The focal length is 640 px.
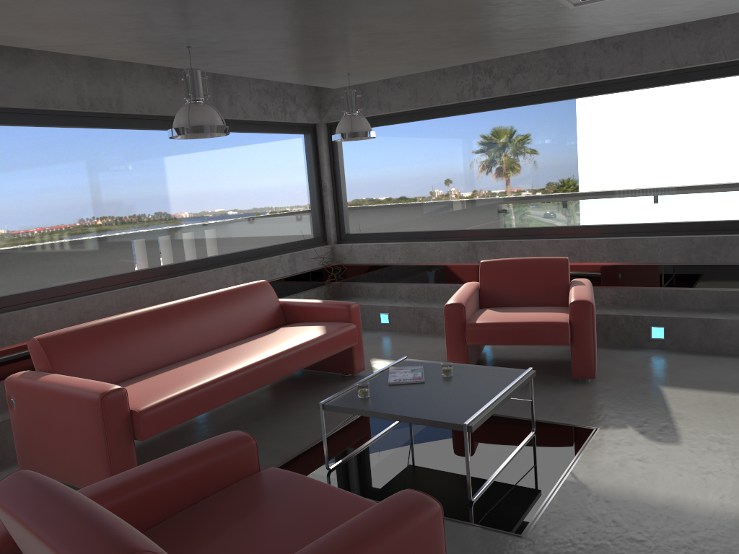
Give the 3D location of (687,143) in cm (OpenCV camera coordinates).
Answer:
(291, -122, 586)

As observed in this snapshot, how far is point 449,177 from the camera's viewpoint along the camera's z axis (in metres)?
7.21

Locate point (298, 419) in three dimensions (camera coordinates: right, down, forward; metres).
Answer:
(-0.53, 1.06, 4.75)

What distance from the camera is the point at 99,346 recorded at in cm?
438

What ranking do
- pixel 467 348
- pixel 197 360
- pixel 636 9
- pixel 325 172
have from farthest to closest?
pixel 325 172 > pixel 467 348 > pixel 197 360 > pixel 636 9

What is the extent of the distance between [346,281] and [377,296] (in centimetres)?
47

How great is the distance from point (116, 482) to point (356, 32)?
3002 mm

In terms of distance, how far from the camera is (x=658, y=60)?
571 centimetres

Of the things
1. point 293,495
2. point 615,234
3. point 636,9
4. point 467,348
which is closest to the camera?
point 293,495

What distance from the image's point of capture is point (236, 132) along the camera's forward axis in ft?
22.4

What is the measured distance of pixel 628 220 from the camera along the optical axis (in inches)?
246

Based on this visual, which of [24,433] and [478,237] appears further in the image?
[478,237]

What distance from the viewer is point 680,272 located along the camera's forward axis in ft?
19.4

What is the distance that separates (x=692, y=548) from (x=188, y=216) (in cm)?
505

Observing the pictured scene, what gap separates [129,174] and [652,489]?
4.78 meters

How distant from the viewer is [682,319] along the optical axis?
5601 millimetres

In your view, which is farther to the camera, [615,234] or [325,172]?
[325,172]

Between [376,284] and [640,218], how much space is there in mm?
3052

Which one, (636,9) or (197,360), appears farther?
(197,360)

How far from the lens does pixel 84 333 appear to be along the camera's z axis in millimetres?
4356

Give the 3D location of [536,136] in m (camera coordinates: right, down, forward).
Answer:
(1.72, -1.45, 6.60)

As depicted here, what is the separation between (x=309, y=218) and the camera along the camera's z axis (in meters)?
7.87

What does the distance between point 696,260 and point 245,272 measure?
14.4 feet
